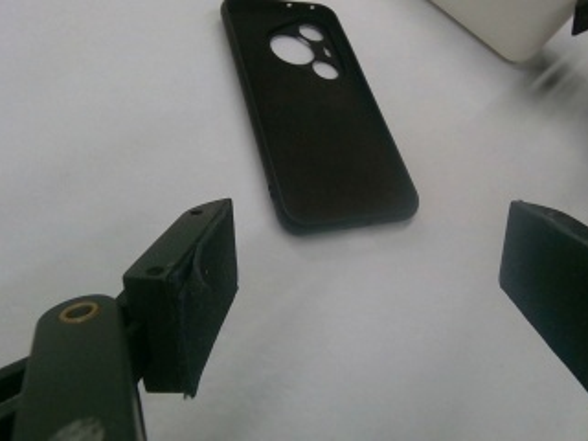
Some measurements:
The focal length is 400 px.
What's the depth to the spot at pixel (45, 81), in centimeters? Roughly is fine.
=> Roughly 20 cm from the viewpoint.
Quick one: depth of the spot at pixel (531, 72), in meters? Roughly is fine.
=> I'd estimate 0.33 m.
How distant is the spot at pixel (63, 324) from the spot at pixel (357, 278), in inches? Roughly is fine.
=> Estimated: 5 in.
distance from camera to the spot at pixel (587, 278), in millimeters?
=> I'd say 73 mm.
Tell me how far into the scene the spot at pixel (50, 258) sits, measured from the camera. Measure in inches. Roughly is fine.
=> Somewhere near 6 in.
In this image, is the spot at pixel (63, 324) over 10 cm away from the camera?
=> Nope.
